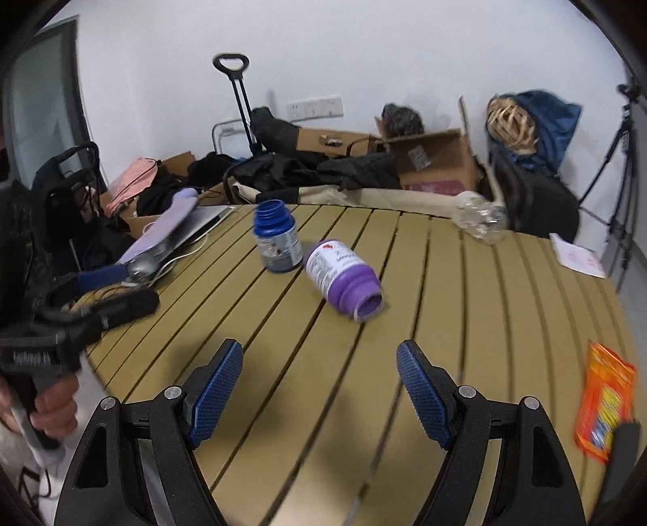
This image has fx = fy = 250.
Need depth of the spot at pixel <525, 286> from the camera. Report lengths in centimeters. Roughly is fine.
26 cm
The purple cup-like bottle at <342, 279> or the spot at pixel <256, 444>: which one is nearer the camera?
The spot at pixel <256, 444>
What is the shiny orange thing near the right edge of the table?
It's an orange plastic packet with printing on it.
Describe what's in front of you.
My gripper is open over a tan slatted table with two plastic containers and an orange packet on it. A hand on the left holds another black gripper device. Behind the table, cardboard boxes, bags and dark cloth are piled against a white wall.
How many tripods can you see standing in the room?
I can see one tripod.
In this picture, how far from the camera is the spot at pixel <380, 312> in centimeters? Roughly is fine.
29 cm
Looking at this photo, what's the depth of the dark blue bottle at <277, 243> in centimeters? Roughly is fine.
34 cm
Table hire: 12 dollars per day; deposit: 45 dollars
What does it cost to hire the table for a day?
Hiring the table costs 12 dollars per day.
